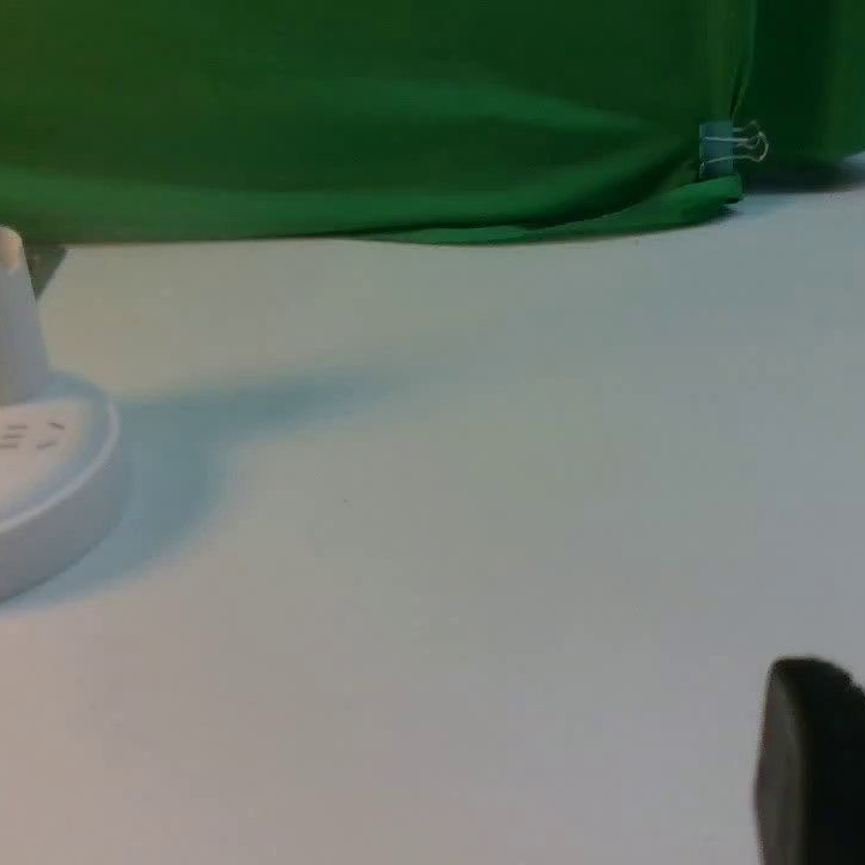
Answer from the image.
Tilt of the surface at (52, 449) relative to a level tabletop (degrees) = 5
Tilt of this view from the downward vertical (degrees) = 57
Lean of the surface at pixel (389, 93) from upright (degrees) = 7
